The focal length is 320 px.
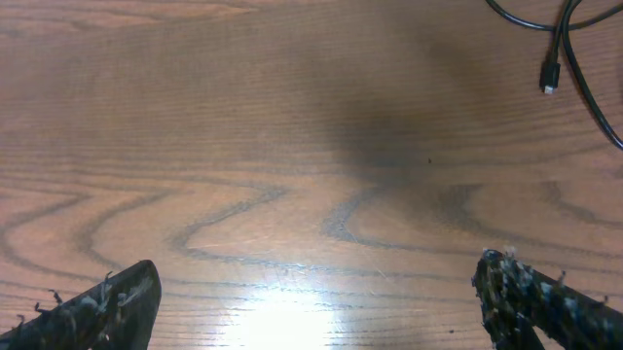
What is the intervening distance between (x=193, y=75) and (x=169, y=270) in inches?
7.26

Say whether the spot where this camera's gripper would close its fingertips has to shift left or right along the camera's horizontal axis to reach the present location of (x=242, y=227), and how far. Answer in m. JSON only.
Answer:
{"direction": "left", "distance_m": 0.057}

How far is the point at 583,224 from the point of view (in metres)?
0.241

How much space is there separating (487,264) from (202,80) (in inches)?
11.34

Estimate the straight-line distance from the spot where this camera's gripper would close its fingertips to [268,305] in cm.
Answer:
18.6

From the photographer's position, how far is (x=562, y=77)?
0.858ft

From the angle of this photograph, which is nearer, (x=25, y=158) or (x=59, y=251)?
(x=59, y=251)

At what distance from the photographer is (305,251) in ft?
0.870

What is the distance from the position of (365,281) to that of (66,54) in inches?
14.84

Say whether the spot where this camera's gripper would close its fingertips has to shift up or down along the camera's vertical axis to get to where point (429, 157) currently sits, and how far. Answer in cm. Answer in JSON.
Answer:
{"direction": "up", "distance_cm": 4.9}

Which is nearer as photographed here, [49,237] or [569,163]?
[569,163]

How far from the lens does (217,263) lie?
27.3 centimetres

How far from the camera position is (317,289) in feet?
0.849

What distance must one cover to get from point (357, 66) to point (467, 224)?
0.540ft

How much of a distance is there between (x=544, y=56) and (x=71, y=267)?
46.1 cm

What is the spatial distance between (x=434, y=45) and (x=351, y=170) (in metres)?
0.136

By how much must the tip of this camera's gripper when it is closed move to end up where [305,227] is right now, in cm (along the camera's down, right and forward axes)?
(1.1, -0.3, 17.4)

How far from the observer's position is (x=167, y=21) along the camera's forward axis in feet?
1.053

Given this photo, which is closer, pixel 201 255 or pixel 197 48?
pixel 201 255

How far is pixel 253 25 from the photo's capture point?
0.307 metres

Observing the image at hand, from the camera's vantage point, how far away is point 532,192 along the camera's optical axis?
0.250 metres

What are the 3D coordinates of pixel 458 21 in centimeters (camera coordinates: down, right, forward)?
(-13.6, 13.5, 28.1)

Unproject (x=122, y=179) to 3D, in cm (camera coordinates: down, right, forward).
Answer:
(0.6, -17.7, 29.8)

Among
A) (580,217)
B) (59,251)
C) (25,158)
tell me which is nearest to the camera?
(580,217)

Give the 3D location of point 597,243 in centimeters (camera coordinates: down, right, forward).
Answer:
(5.3, 22.0, 23.8)

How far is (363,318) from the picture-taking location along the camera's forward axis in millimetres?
251

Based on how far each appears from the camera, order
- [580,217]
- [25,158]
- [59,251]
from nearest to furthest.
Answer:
[580,217] < [59,251] < [25,158]
